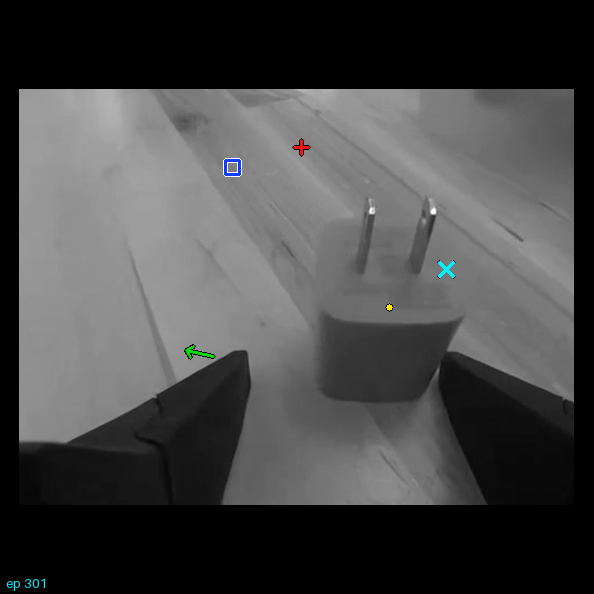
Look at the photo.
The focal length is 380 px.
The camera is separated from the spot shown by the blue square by 19 cm.
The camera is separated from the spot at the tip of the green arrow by 12 cm.
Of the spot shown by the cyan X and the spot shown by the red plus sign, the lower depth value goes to the spot shown by the cyan X.
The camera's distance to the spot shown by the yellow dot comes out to 8 cm.
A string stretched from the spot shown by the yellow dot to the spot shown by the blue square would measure 14 cm.
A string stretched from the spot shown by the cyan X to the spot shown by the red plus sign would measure 14 cm.
